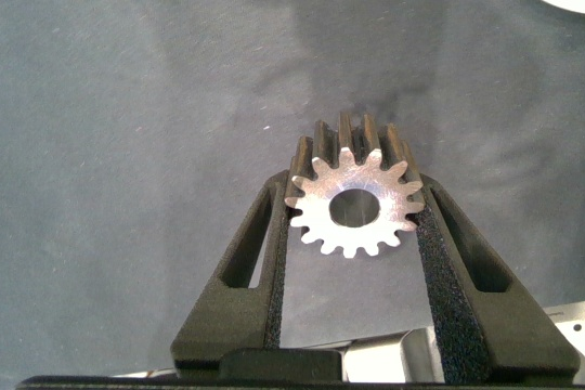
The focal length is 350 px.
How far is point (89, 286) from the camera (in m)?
0.217
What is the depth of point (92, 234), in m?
0.193
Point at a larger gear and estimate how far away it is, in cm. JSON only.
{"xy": [355, 182], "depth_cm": 10.0}
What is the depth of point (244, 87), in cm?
14.6
